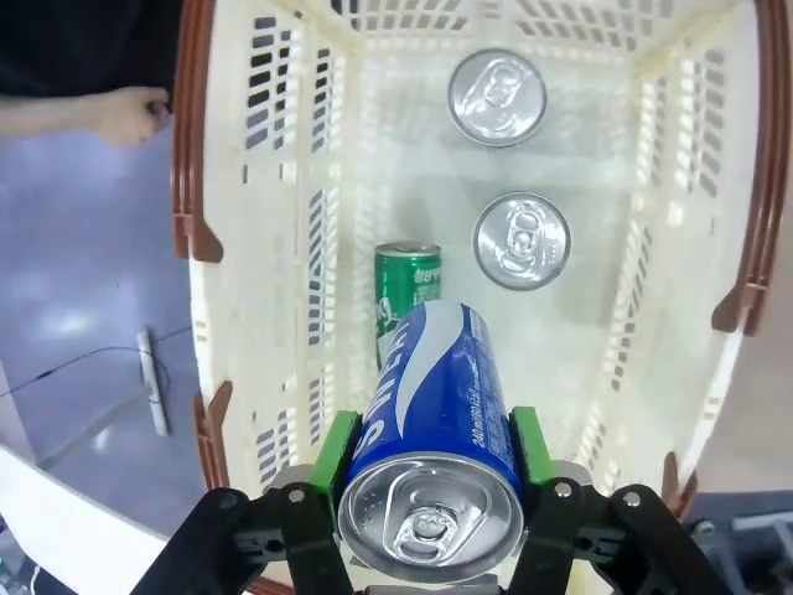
Q: Tell me if the silver-topped can near x=523, y=241 is wider than 30 mm. Answer yes or no.
A: Yes
Q: Please compute the straight-line distance between the blue can near x=433, y=422 and the green can near x=407, y=288. Use millimetres.
A: 218 mm
Q: I'm trying to tell which is farther from the camera, the green can near x=407, y=288 or the blue can near x=433, y=422.
A: The green can
Q: Compare the open basket with the silver-topped can near x=523, y=241: which one is closer to the camera?
A: The open basket
